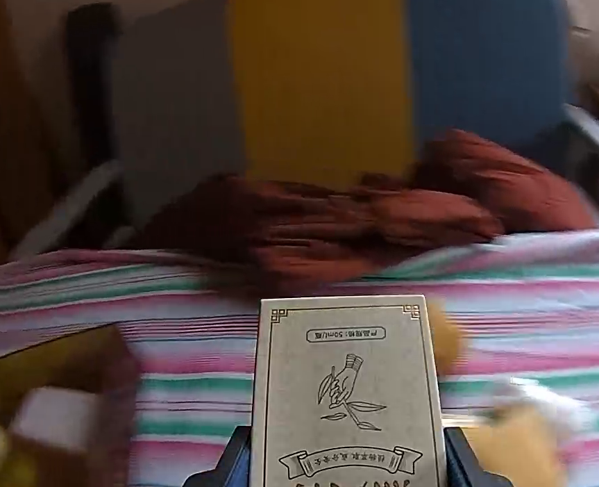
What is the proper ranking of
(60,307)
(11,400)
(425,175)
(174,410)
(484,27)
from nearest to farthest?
1. (174,410)
2. (11,400)
3. (60,307)
4. (425,175)
5. (484,27)

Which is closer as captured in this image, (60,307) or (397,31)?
(60,307)

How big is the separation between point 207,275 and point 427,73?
663 millimetres

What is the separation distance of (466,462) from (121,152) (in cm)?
115.2

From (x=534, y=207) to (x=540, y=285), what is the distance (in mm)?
220

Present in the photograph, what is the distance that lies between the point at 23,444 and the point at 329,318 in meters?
0.378

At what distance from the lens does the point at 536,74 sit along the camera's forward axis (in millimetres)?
795

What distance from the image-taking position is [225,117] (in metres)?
0.974

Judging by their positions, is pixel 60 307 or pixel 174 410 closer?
pixel 174 410

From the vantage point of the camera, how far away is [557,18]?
0.741 m

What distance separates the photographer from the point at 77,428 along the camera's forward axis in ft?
0.989

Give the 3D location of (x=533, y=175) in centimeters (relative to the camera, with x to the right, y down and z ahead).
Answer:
(36.0, -12.1, 59.5)

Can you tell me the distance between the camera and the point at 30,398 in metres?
0.341

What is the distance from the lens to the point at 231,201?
19.03 inches

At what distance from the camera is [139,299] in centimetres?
46.9

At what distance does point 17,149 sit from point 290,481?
157.0 cm

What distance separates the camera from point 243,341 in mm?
377

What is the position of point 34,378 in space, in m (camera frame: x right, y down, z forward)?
(-0.284, 0.125, 0.371)

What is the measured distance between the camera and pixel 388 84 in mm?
870

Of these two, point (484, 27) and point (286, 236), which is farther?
point (484, 27)

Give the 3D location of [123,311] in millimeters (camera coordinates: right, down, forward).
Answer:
(-203, 71, 458)

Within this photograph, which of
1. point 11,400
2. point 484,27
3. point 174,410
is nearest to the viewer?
point 174,410

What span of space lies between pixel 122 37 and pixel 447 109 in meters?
0.832
